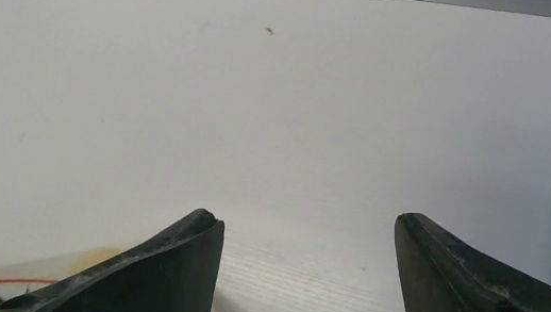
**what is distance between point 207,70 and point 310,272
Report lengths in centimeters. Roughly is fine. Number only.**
27

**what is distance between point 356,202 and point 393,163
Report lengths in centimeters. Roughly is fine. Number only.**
6

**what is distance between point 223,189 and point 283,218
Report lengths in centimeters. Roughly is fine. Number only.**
7

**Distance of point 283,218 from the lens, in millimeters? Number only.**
472

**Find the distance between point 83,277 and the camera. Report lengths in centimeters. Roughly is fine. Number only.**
9

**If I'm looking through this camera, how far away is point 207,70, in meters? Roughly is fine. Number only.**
0.56

